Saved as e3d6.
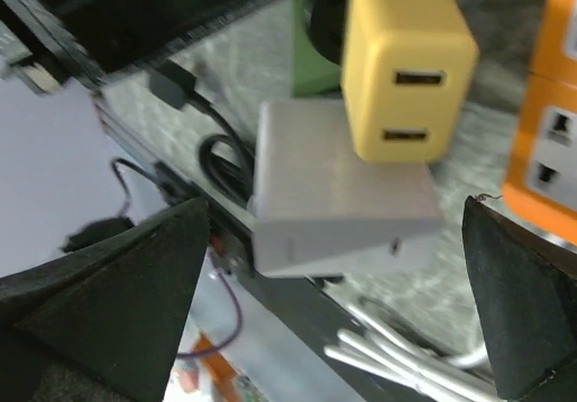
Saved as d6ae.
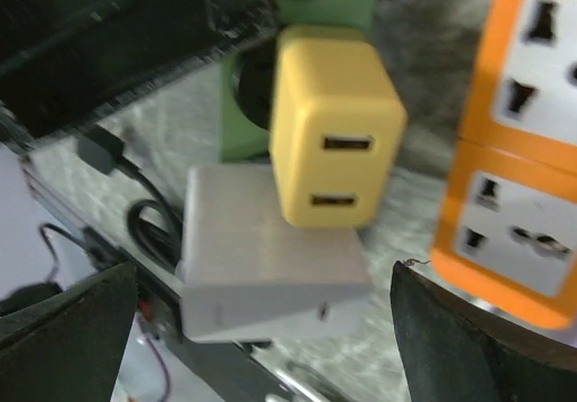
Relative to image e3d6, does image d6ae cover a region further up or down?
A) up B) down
A
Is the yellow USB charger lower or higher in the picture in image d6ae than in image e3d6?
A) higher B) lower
B
